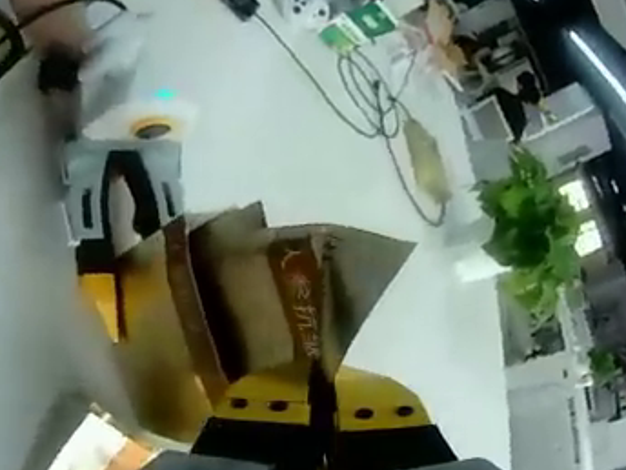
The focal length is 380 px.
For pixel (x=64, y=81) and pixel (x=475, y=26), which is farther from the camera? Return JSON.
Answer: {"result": "pixel (x=475, y=26)"}
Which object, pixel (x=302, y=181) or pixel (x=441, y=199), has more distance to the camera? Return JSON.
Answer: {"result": "pixel (x=441, y=199)"}
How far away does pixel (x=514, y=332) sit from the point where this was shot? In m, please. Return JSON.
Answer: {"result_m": 3.557}
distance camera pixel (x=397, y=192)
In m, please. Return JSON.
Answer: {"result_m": 0.751}
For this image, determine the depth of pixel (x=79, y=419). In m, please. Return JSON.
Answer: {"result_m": 0.190}
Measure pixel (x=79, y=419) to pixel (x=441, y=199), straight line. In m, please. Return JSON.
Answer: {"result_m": 0.895}
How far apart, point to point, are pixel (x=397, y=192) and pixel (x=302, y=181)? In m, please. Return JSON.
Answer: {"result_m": 0.295}
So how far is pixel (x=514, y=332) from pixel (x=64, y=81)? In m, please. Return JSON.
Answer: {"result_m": 4.181}
